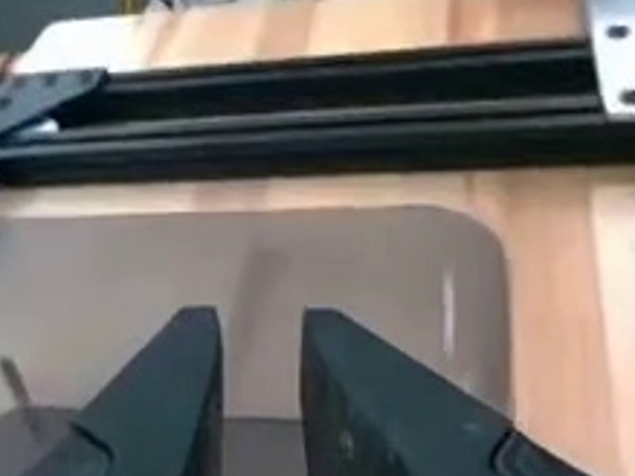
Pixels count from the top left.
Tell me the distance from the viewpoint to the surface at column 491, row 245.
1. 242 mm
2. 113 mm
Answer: 1.
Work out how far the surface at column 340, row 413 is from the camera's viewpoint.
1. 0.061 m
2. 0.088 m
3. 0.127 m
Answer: 2.
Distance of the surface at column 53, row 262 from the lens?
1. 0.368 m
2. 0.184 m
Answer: 1.
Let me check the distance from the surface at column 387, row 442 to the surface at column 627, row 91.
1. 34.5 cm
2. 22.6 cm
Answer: 1.
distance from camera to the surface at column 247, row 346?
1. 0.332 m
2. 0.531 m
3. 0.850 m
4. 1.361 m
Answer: 1.
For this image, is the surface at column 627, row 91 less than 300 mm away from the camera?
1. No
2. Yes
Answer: 1.
